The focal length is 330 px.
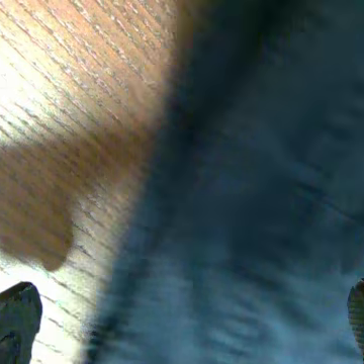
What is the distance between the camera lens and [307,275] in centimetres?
14.0

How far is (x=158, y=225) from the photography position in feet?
0.376

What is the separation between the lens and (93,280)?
11.5cm

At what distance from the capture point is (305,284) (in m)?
0.141

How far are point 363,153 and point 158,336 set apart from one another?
0.109m

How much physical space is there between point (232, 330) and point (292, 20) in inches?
4.76

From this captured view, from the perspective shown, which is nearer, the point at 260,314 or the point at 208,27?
the point at 208,27

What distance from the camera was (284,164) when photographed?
12.0 cm

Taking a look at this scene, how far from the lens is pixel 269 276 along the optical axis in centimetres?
13.5

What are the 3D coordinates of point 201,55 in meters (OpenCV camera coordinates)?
(0.006, -0.039, 0.101)

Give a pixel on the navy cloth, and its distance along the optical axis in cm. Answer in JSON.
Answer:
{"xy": [305, 182], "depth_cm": 12.5}

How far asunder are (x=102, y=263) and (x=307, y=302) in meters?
0.093

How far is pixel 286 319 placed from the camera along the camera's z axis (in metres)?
0.144

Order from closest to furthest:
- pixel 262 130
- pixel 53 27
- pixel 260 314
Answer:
pixel 53 27, pixel 262 130, pixel 260 314

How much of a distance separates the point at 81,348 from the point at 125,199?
60 mm

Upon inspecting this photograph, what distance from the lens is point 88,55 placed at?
9.3 cm

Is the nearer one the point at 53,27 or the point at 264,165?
the point at 53,27

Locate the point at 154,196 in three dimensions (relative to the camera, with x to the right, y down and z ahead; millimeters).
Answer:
(-9, 5, 111)
